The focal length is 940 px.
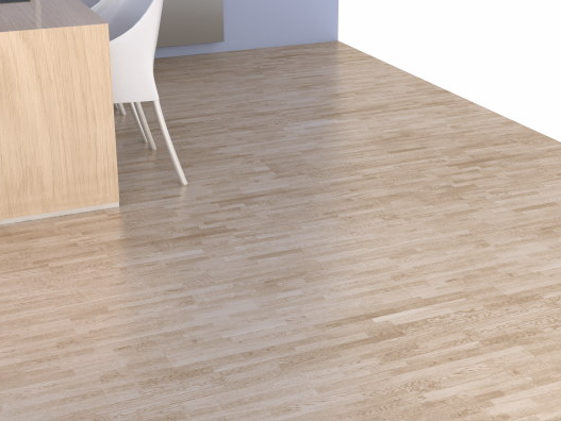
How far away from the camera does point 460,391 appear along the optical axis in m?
2.49

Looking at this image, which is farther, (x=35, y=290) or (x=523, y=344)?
(x=35, y=290)

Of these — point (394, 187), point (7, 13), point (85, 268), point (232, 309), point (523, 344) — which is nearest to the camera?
point (523, 344)

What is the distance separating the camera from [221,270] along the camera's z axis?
314cm

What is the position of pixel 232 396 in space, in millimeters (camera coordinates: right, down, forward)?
(-124, 477, 2476)

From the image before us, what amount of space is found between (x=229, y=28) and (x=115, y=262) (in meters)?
3.15

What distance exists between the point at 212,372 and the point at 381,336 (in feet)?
1.67

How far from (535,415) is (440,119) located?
98.1 inches

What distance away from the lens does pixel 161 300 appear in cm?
296

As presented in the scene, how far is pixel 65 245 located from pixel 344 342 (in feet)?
3.78

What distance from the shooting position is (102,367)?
8.55 feet

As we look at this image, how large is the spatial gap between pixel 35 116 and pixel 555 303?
1.90m

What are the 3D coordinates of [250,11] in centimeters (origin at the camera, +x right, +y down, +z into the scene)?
(-19, -130, 606)

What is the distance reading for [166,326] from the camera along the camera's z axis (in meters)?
2.81

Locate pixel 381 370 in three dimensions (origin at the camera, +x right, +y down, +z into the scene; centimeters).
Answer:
(27, 43, 259)

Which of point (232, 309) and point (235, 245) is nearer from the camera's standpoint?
point (232, 309)

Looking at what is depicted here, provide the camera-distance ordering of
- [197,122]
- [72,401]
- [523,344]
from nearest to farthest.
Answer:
[72,401], [523,344], [197,122]

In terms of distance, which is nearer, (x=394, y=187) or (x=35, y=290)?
(x=35, y=290)

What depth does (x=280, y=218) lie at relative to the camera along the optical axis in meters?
3.54

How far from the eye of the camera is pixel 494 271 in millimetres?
3129

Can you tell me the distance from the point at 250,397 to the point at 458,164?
1.94 m

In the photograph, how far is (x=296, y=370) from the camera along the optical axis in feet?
8.48

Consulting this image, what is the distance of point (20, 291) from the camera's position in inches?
119
